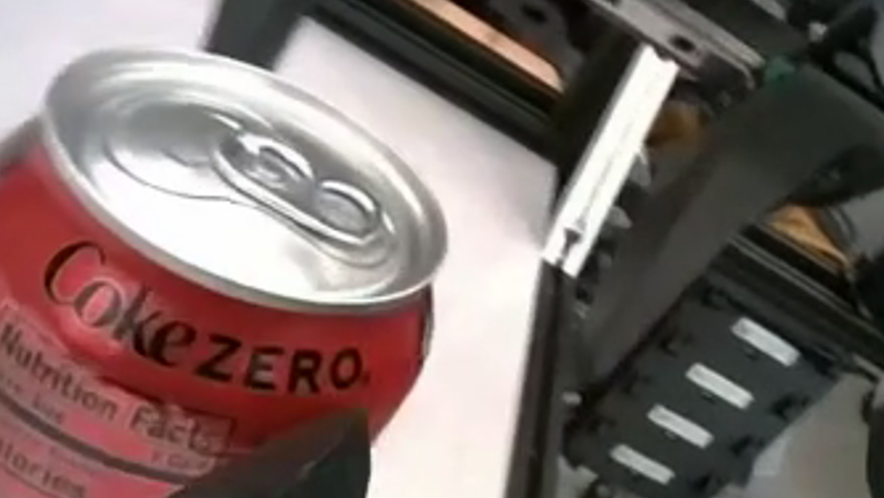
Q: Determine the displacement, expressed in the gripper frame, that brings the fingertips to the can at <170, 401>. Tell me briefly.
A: You'd move 1.9 inches left, 0.5 inches up and 0.6 inches back.
